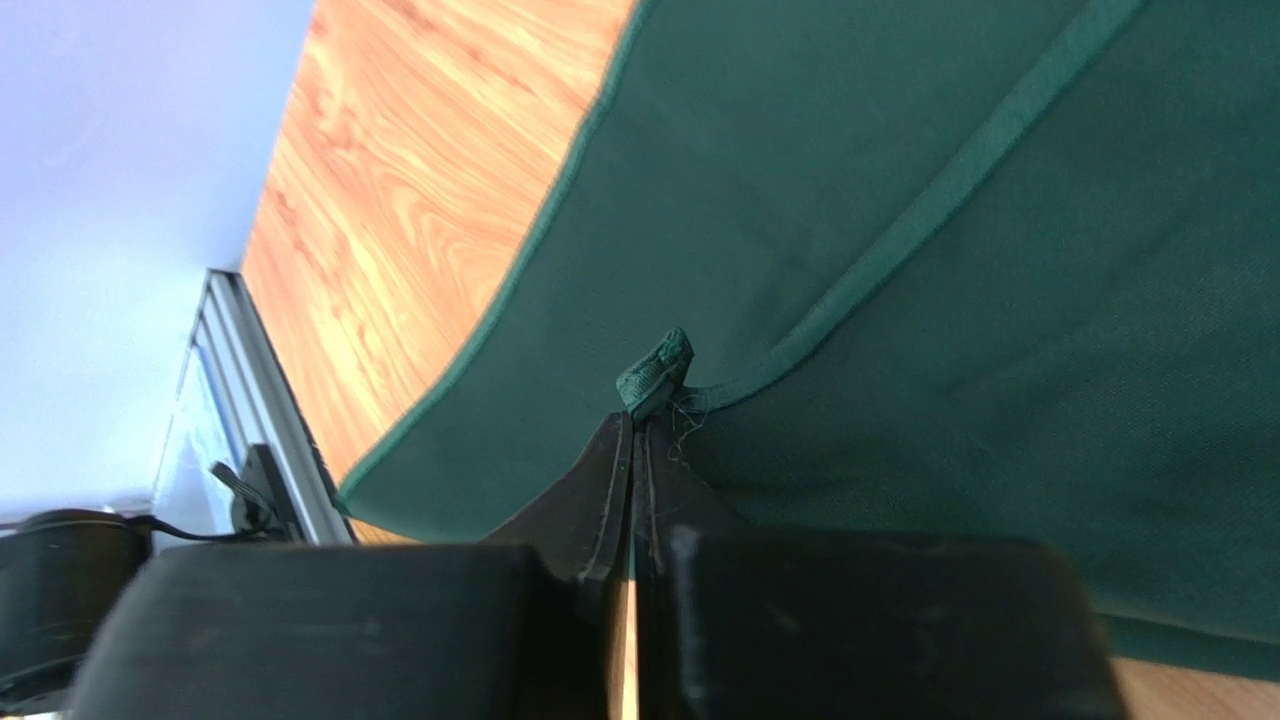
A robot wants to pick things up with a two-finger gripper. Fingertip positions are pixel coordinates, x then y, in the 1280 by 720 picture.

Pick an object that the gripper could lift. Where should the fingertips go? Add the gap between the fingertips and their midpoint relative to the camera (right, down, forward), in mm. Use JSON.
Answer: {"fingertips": [[404, 405], [440, 554]], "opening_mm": 74, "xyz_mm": [-97, 55, 297]}

